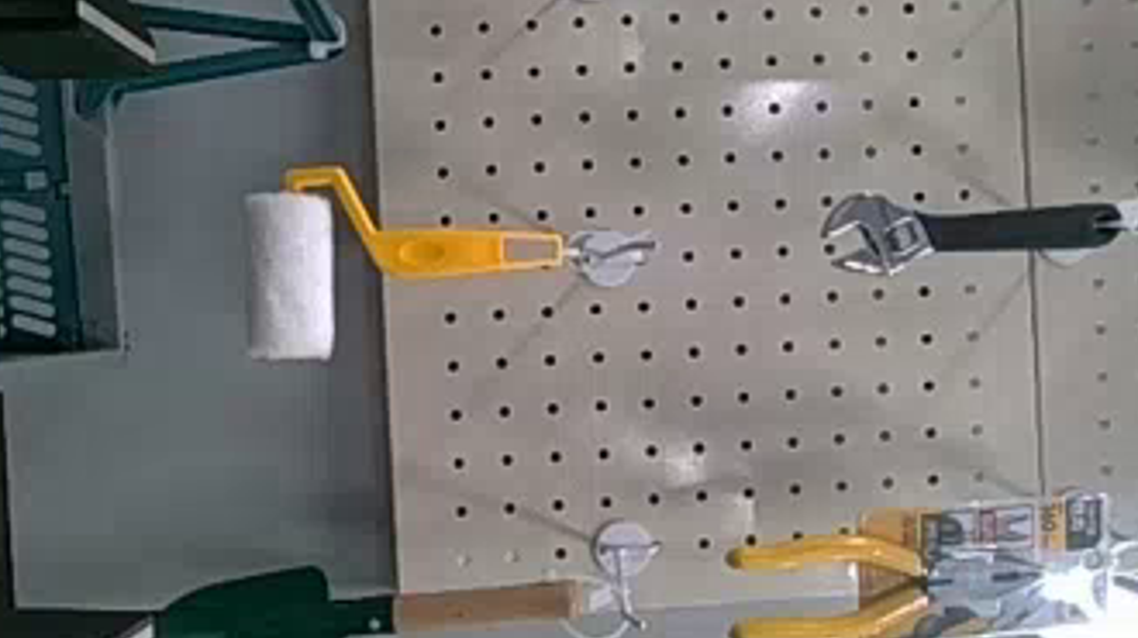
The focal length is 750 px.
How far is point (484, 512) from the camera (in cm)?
44.7
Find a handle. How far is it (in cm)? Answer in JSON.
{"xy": [1060, 229], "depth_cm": 36.3}
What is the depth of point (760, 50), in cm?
45.1
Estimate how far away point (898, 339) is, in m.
0.45
